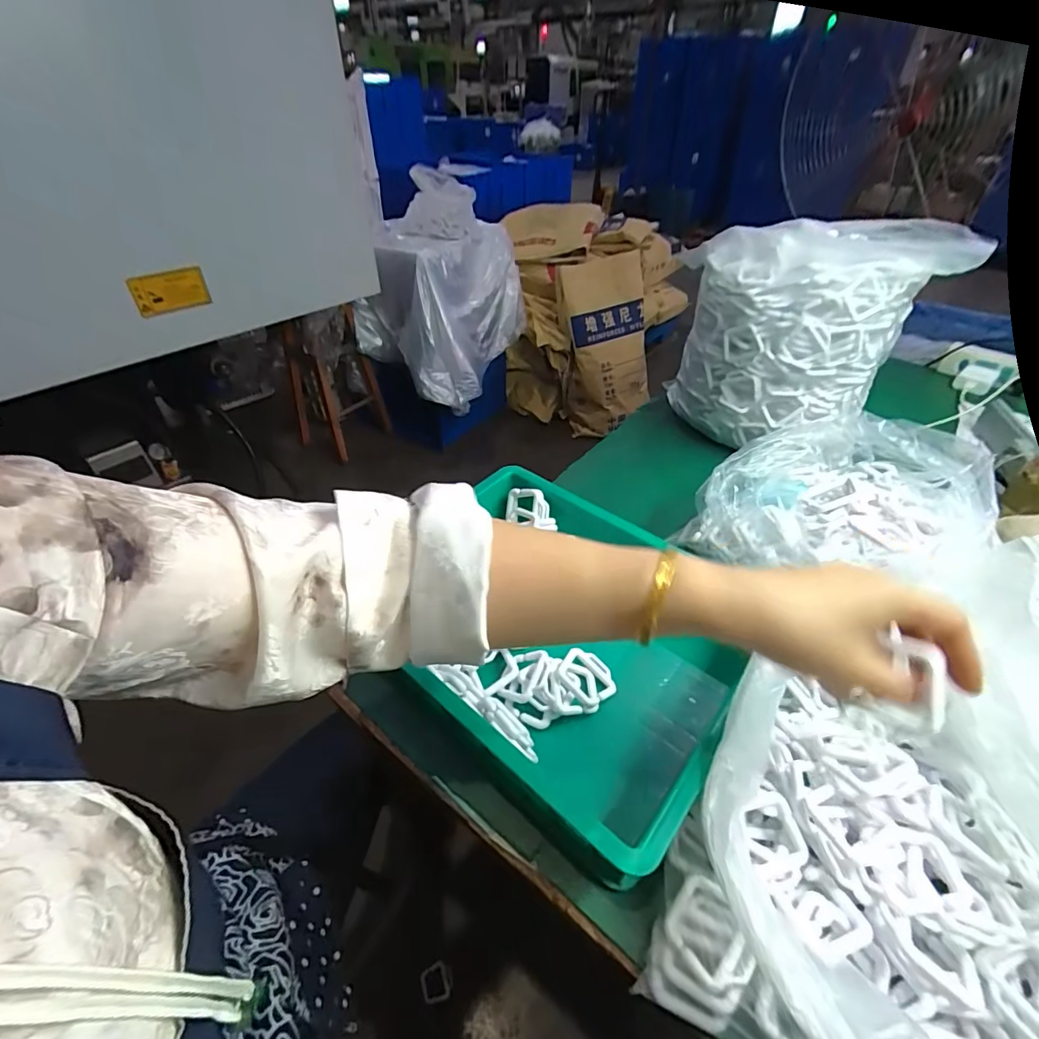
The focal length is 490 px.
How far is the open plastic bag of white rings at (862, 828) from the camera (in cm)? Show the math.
Opposite edges: (666, 861), (1038, 858)
Physical size ≈ 22.3 cm
Size in pixels = √((1038 - 666)² + (861 - 858)²) = 372 px
Distance from the camera = focal length · physical size / size in pixels = 490 · 22.3 / 372 = 29.4 cm
